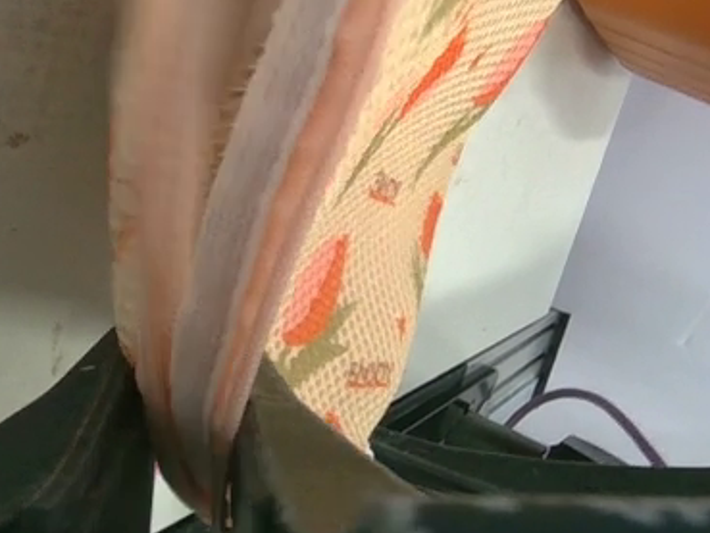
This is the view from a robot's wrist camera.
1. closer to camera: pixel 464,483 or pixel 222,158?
Pixel 222,158
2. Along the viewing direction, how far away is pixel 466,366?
54.8 cm
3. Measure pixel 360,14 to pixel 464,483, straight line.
15.9 cm
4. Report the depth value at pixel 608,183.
76.1 cm
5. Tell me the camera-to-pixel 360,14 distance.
9.7 cm
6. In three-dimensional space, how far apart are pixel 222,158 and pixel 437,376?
40.7 cm
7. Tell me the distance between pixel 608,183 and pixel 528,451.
34.1 cm
